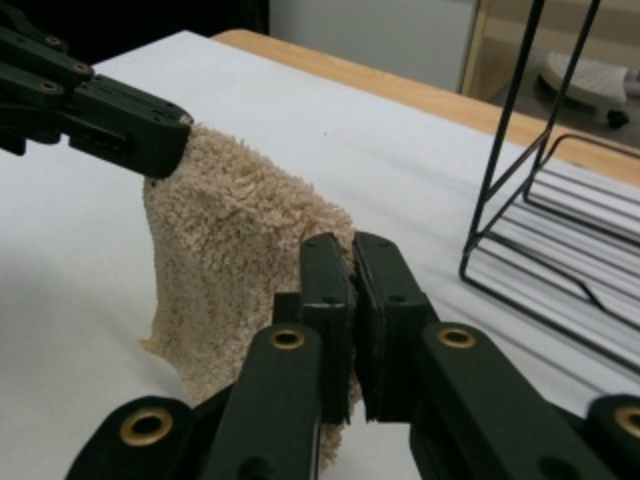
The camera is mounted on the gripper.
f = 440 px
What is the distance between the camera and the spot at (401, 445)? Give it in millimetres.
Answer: about 217 mm
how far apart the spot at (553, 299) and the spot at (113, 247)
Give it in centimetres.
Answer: about 30.8 cm
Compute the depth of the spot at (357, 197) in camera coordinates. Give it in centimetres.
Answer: about 35.7 cm
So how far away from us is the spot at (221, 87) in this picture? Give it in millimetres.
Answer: about 510 mm
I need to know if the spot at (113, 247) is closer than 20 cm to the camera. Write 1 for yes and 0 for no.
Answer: 0
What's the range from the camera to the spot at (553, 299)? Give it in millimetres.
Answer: about 281 mm
